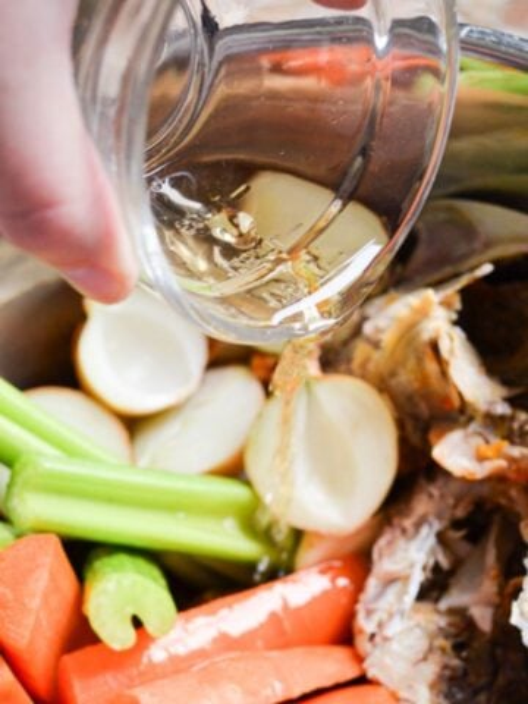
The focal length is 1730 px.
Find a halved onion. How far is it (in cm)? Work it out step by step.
Pixel: (323, 453)
Edges: (292, 525), (357, 379)
Size in the image = √((357 - 292)² + (525 - 379)²) = 160 px
Real size ≈ 6.5 cm
Depth = focal length × real size / size in the image = 1730 × 6.5 / 160 = 70.3 cm
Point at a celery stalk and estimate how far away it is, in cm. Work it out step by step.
Pixel: (137, 508)
Edges: (8, 487), (269, 543)
Size in the image = √((269 - 8)² + (543 - 487)²) = 267 px
Real size ≈ 10.4 cm
Depth = focal length × real size / size in the image = 1730 × 10.4 / 267 = 67.4 cm
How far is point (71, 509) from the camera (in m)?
0.66
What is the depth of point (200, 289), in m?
0.55
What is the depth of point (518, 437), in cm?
68.4
